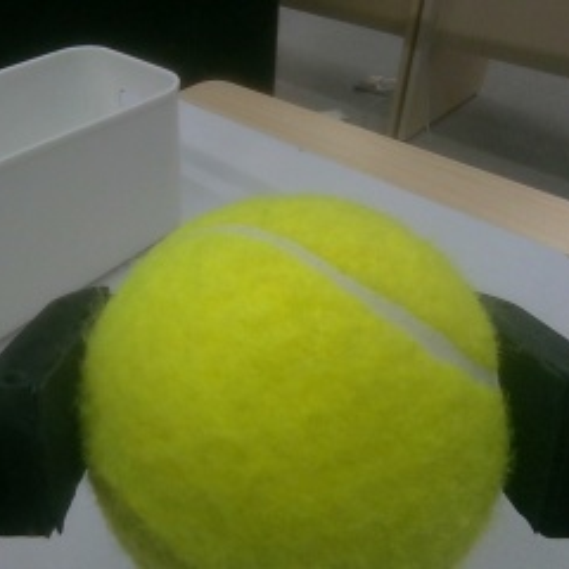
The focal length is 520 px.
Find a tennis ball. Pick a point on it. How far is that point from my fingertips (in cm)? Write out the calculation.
Where the fingertips would meet: pixel (272, 314), depth: about 11.2 cm
Tennis ball: pixel (292, 408), depth: about 6.2 cm
Ahead = object depth - fingertip depth = 6.2 - 11.2 = -5.0 cm
Right of the fingertips: about -0.2 cm
Down from the fingertips: about 0.8 cm
Total distance = sqrt(ahead^2 + right^2 + down^2) = sqrt((-5.0)^2 + (-0.2)^2 + 0.8^2) = 5.1 cm
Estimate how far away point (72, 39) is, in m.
1.196
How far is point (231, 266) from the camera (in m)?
0.068
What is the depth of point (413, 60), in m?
1.554
